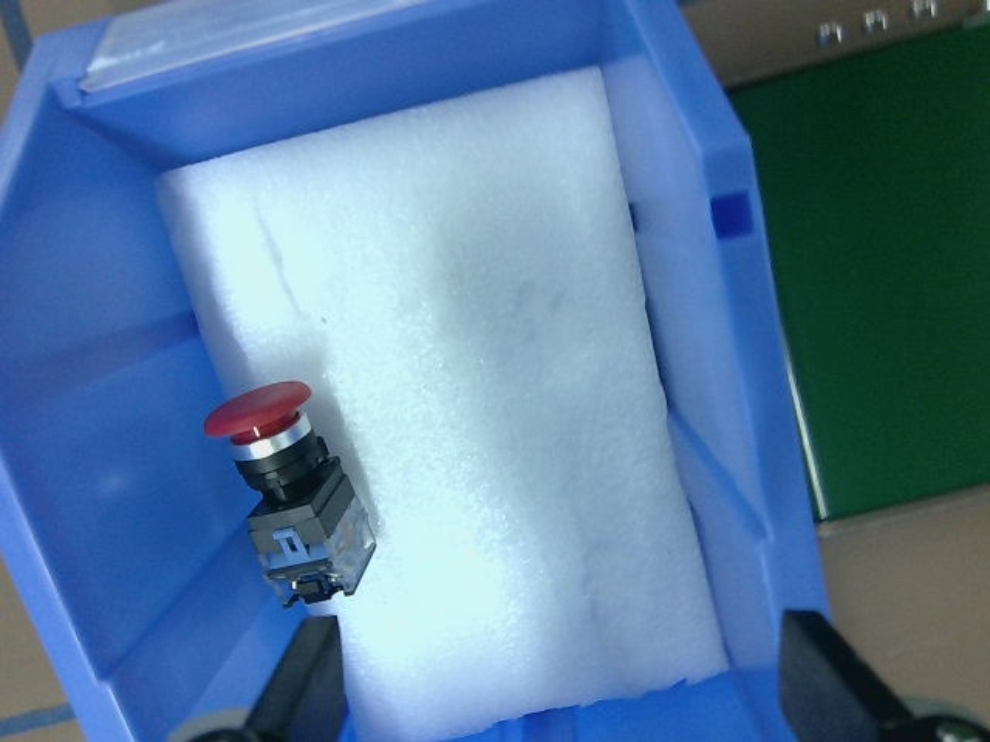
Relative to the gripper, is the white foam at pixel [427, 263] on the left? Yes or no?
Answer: Yes
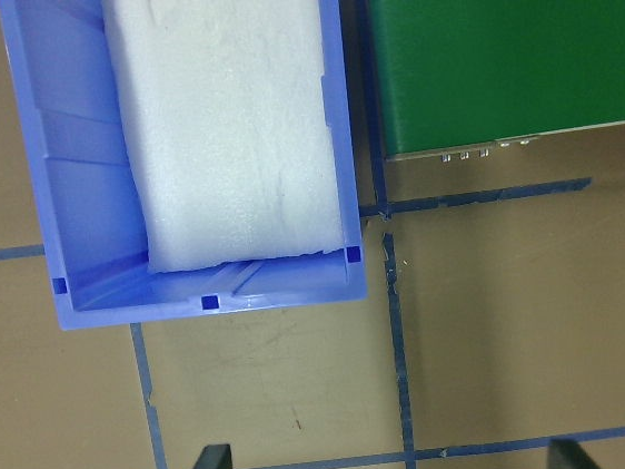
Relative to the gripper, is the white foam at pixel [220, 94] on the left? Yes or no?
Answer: Yes
